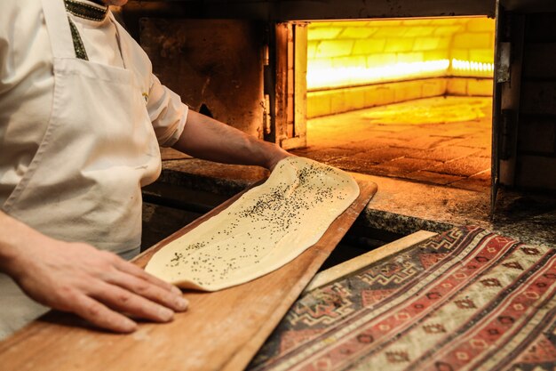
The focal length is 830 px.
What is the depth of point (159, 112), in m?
1.57
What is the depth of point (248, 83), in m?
2.12
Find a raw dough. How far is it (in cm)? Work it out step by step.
Location: (258, 228)
Opposite edges: (165, 279), (350, 176)
Size in the image = sqrt((350 - 165)**2 + (279 - 176)**2) = 212 px
Physical size ~ 37.3 cm
Depth = focal length * physical size / size in the image = 830 * 37.3 / 212 = 146.0 cm
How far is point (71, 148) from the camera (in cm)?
133.9
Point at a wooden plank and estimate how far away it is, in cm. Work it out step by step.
Location: (368, 259)
Opposite edges: (304, 291), (433, 232)
Size in the image = sqrt((433 - 304)**2 + (291 - 232)**2) = 142 px
Physical size ~ 23.6 cm
Depth = focal length * physical size / size in the image = 830 * 23.6 / 142 = 137.9 cm
